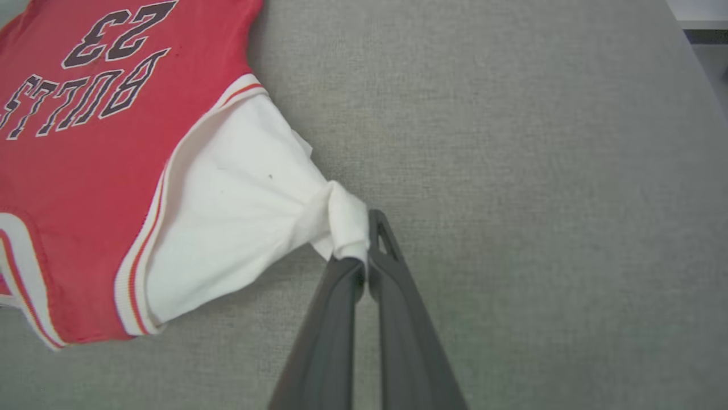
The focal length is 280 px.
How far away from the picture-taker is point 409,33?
0.208 metres

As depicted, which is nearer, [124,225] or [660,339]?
[660,339]

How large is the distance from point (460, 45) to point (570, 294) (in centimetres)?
17.8

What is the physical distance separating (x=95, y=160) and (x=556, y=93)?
0.333 metres

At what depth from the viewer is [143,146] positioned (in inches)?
7.81

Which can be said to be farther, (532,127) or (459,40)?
(459,40)

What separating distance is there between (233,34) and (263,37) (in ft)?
0.072

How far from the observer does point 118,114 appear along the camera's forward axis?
209mm

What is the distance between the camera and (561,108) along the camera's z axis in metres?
0.179

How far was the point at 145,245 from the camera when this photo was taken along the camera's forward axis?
0.162 metres

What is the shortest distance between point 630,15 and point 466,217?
0.221 meters

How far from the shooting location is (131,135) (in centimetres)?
20.3

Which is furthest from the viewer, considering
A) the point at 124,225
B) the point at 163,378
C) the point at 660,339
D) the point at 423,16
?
the point at 423,16

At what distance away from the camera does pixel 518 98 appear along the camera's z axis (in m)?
0.183

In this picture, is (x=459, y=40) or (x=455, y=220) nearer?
(x=455, y=220)

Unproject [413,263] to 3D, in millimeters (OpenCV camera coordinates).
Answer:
(30, 35, 159)

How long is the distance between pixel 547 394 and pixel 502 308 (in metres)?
0.047

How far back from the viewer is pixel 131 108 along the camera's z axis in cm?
20.9

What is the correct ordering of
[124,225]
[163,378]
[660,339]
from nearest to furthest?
[660,339]
[163,378]
[124,225]

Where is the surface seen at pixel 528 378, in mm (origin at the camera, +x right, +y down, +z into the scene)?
(86, 92, 141)

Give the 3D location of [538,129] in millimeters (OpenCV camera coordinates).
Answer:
(113, -47, 175)

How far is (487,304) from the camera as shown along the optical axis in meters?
0.151

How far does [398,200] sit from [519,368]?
0.111 metres
